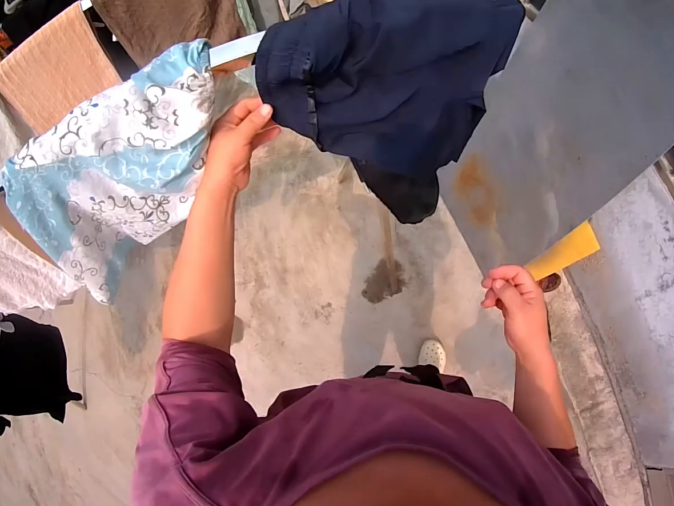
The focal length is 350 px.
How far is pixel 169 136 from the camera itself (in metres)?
0.32

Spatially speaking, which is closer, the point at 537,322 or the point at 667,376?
the point at 537,322

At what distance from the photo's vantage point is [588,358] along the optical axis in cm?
115.5

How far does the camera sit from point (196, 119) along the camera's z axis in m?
0.32

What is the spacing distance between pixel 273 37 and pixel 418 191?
0.40 m

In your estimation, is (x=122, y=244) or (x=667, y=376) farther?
(x=667, y=376)

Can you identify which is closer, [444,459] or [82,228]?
[444,459]

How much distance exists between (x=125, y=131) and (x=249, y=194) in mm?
1323

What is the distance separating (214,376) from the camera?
306 mm

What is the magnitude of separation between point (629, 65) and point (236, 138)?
952 mm

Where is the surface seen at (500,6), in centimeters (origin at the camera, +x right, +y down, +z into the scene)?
(20.2, -31.7, 33.0)

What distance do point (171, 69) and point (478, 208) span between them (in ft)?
4.26

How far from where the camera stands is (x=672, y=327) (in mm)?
723

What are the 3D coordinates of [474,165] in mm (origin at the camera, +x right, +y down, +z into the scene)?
(555, -355, 1312)

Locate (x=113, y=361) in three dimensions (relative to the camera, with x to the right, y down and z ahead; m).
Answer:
(-1.103, 0.538, 1.396)

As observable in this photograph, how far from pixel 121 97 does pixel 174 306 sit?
0.775 ft

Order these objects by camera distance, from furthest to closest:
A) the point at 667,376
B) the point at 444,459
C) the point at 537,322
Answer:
the point at 667,376 > the point at 537,322 > the point at 444,459

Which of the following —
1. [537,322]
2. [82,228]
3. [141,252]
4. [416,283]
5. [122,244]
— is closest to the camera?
[537,322]

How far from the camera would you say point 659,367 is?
79.2 centimetres

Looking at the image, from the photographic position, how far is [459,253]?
1.46m

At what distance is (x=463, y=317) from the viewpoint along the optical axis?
4.576 ft

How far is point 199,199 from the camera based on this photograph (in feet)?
1.25

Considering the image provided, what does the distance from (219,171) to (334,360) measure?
1.12 metres
